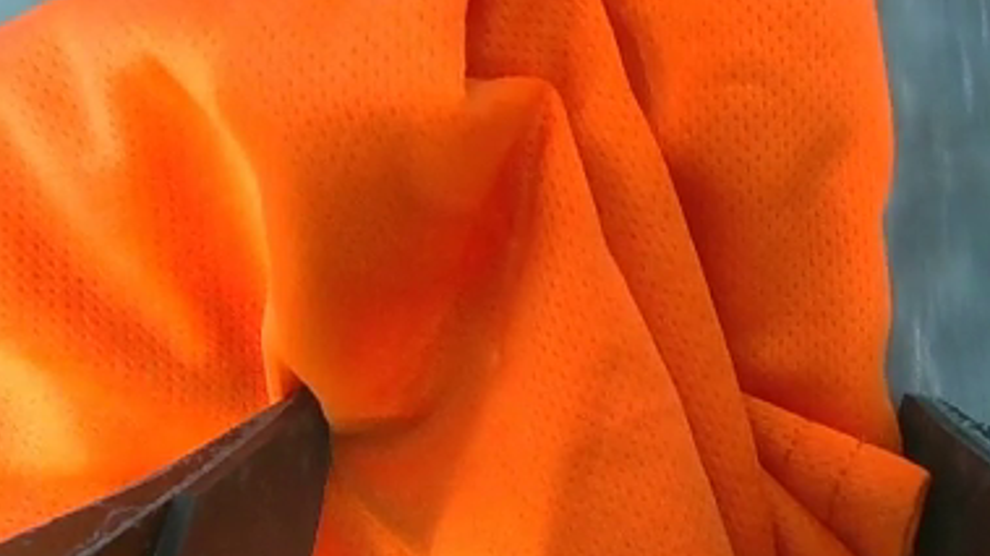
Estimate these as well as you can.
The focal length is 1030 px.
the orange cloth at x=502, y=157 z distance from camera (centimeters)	12.3
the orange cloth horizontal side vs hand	left
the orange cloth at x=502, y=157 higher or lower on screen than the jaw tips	higher
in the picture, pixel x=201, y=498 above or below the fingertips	below
